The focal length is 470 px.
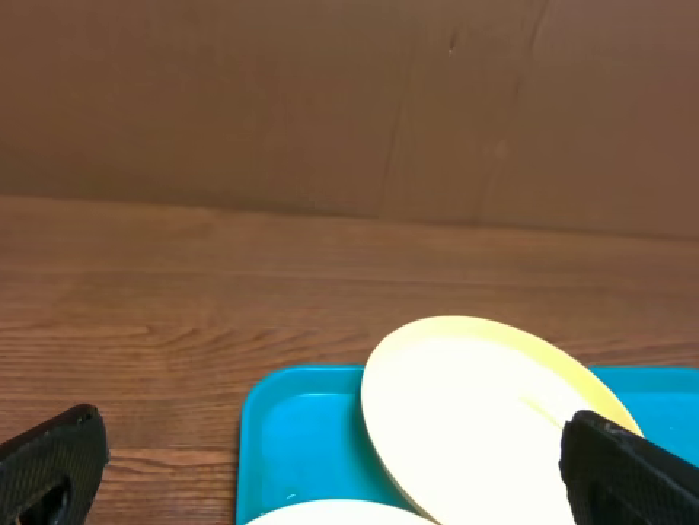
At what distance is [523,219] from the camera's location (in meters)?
0.695

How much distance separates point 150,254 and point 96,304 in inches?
3.65

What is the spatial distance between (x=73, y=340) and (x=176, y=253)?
0.153 metres

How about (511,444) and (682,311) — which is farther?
(682,311)

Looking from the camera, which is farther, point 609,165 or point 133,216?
point 609,165

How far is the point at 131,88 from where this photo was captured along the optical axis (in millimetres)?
523

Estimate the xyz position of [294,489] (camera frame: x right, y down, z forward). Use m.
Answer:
(-0.032, 0.131, 0.270)

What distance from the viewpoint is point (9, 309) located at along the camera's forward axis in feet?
1.212

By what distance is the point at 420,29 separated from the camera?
537mm

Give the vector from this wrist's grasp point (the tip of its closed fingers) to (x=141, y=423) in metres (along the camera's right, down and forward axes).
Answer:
(-0.128, 0.068, 0.199)

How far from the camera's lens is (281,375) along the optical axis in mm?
331

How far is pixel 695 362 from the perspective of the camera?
17.49 inches

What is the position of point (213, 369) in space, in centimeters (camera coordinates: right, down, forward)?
(-10.1, 7.9, 34.6)

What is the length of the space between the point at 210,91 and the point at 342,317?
31.0 cm

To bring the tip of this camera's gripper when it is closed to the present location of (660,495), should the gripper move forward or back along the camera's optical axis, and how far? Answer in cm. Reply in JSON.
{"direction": "back", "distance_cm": 2.6}

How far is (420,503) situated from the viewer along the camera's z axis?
0.821 feet

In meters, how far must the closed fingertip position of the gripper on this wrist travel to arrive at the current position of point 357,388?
0.259

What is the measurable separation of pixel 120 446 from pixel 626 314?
0.487 meters

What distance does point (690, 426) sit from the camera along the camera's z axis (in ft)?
1.191

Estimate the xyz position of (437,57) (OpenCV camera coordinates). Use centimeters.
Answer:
(10.3, -24.0, 55.6)

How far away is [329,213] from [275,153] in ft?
0.360

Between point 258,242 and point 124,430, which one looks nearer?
point 124,430

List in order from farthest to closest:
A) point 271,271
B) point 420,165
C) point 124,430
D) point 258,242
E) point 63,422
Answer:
point 420,165
point 258,242
point 271,271
point 124,430
point 63,422

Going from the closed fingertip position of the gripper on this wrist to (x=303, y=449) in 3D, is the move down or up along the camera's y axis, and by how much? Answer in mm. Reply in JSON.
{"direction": "down", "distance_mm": 83}

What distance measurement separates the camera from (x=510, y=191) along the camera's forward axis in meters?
0.668

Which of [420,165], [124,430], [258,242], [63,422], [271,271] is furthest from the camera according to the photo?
[420,165]

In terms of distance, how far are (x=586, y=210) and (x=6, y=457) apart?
0.759 meters
